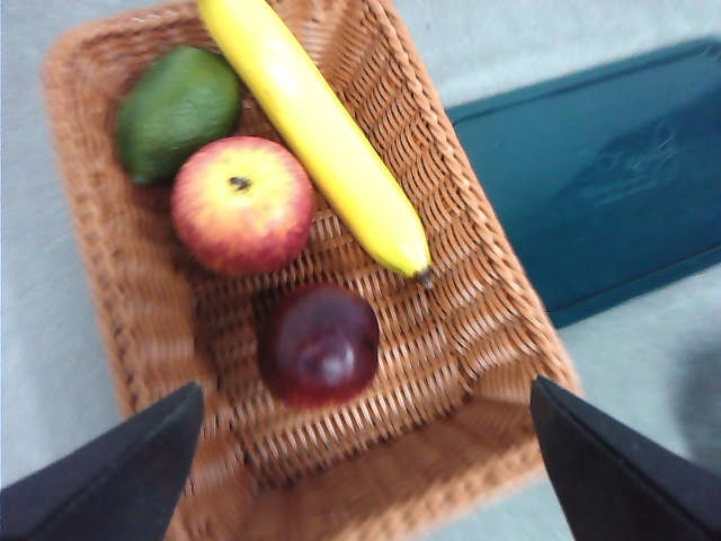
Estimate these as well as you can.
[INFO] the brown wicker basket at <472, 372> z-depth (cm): 29
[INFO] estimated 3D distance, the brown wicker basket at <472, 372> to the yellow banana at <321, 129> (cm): 16
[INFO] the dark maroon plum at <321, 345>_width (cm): 6
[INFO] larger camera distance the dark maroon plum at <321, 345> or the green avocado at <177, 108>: green avocado
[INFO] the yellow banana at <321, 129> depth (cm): 28
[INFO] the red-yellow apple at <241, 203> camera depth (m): 0.24
